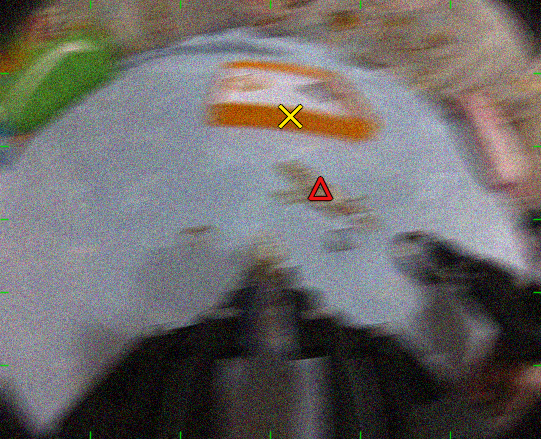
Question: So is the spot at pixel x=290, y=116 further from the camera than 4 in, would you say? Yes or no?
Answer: Yes

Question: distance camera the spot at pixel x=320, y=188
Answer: ~7.2 in

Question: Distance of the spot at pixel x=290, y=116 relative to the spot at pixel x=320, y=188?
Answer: ~4.0 in

